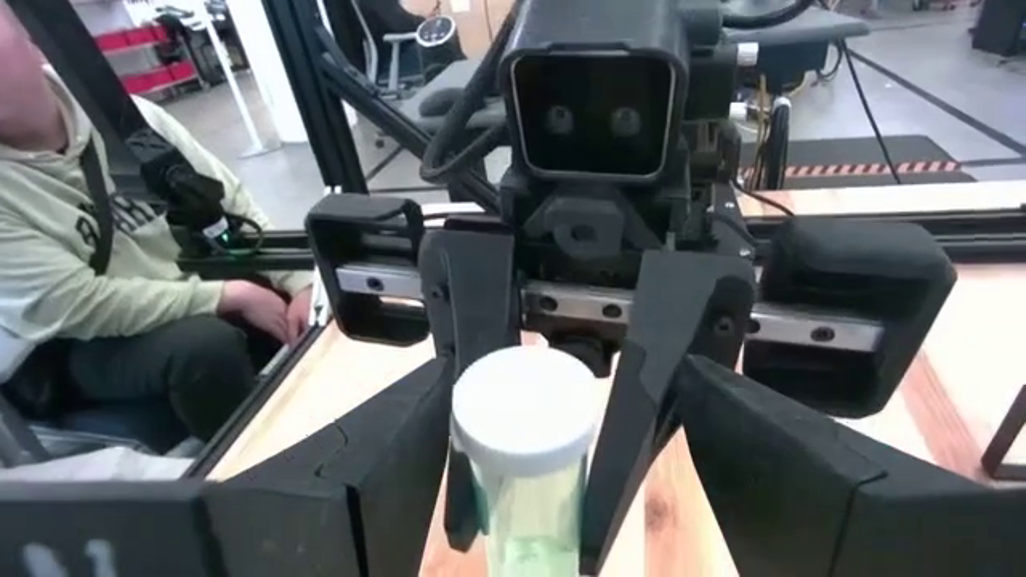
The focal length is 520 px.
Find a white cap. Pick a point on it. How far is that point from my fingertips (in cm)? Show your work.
Where the fingertips would meet: at (570, 378), depth: about 10.9 cm
White cap: at (525, 393), depth: about 9.3 cm
Ahead = object depth - fingertip depth = 9.3 - 10.9 = -1.6 cm
Right of the fingertips: about -1.0 cm
Down from the fingertips: about 0.0 cm
Straight-line distance = sqrt(ahead^2 + right^2 + down^2) = sqrt((-1.6)^2 + (-1.0)^2 + 0.0^2) = 1.9 cm
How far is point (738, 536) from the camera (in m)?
0.083
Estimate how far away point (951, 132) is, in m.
2.779
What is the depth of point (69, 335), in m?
0.857
